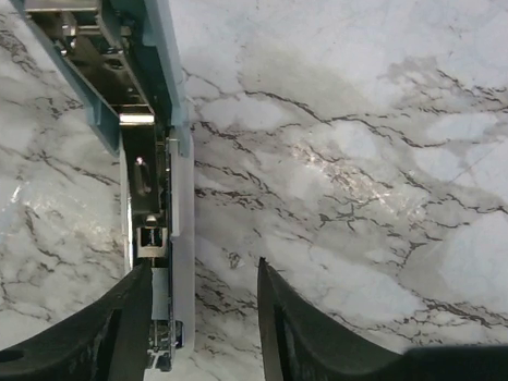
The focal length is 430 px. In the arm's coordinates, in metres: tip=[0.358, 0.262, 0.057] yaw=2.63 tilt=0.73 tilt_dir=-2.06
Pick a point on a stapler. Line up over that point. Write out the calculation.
Stapler: at (96, 11)
Where the gripper would land: (209, 251)
Offset right in the picture ≈ -0.014 m
Offset up in the picture ≈ 0.066 m
Picture right, in the arm's axes = (cos(yaw), sin(yaw)) = (cos(2.63), sin(2.63)) = (-0.872, 0.490)
Picture up, in the arm's axes = (-sin(yaw), cos(yaw)) = (-0.490, -0.872)
Move = offset right * picture right + offset up * picture up = -0.014 * (-0.872, 0.490) + 0.066 * (-0.490, -0.872) = (-0.020, -0.064) m
Goal = tip + move = (0.358, 0.262) + (-0.020, -0.064) = (0.338, 0.198) m
Distance to move = sqrt((-0.020)^2 + (-0.064)^2) = 0.067 m
Lined up to begin with (within 0.02 m)? 0.067 >= 0.02, so no
